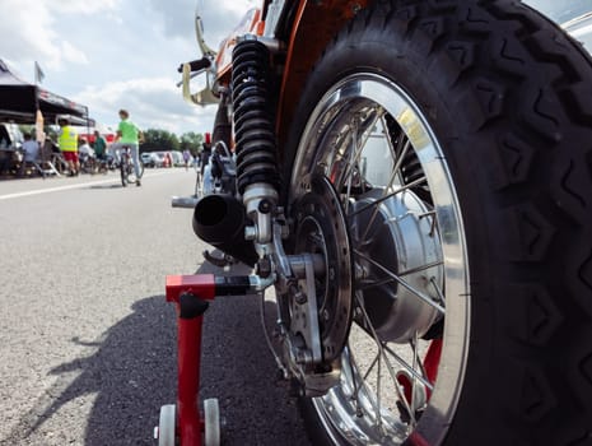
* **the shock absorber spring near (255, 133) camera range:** 91.5 cm
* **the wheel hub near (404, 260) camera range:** 78.3 cm
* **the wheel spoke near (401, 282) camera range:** 77.1 cm
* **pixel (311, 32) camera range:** 88.4 cm
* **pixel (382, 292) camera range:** 81.9 cm
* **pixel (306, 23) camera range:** 87.1 cm
